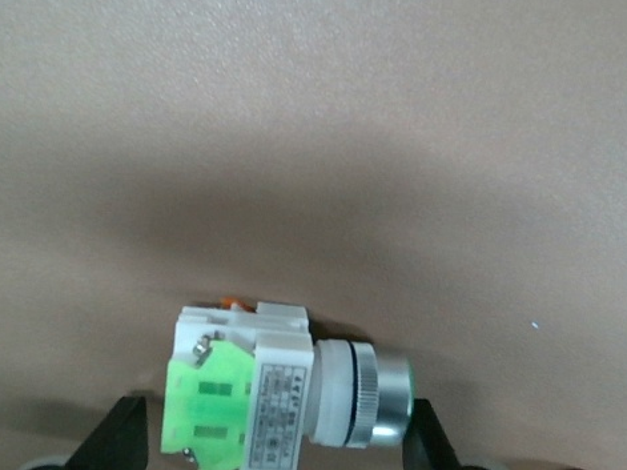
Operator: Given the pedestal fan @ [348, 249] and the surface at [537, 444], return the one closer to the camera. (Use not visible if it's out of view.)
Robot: not visible
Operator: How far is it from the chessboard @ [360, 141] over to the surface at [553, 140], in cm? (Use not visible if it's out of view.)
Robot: not visible
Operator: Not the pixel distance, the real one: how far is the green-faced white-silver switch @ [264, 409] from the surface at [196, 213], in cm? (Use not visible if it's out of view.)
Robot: 5.4
